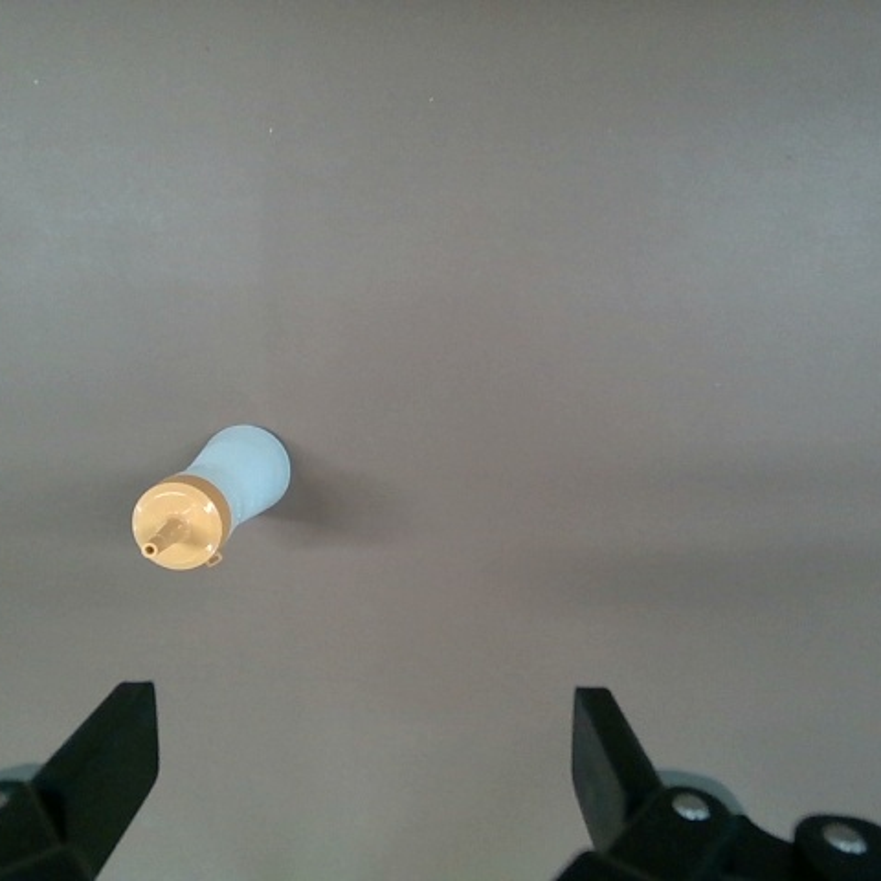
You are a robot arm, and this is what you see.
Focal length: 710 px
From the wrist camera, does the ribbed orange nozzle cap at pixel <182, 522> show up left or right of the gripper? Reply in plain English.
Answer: It's left for the ribbed orange nozzle cap at pixel <182, 522>.
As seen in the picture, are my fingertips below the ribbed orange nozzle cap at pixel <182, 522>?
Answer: Yes.
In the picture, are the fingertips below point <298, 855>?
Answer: No.
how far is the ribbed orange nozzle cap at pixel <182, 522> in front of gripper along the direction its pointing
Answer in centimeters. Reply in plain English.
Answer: Looks like 24 cm.
